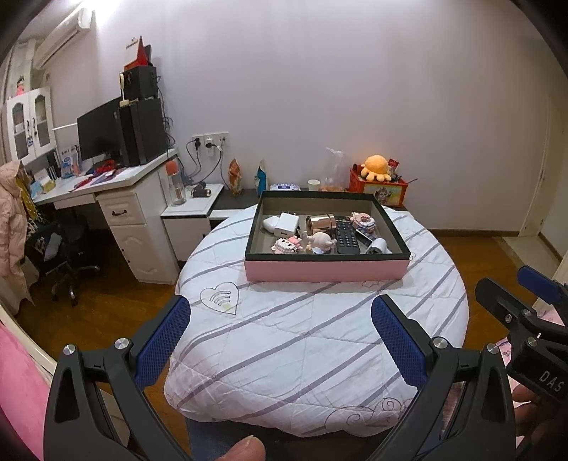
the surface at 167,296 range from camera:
119 centimetres.
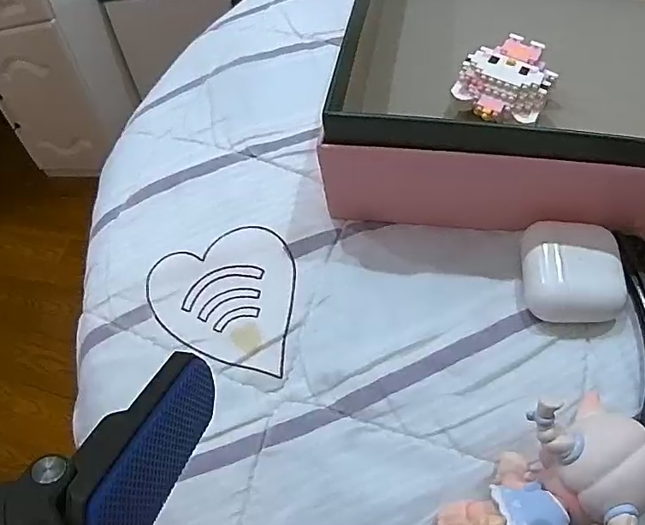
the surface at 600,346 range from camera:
18 centimetres.
